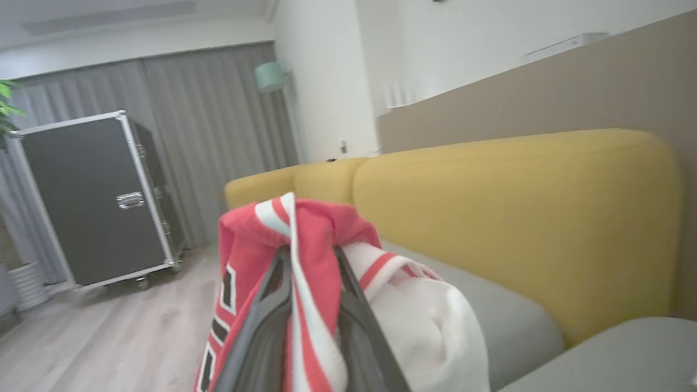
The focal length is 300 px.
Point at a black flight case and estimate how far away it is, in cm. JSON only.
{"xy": [100, 199], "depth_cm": 211.7}
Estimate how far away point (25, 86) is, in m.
2.773
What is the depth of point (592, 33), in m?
0.828
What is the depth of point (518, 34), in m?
1.127
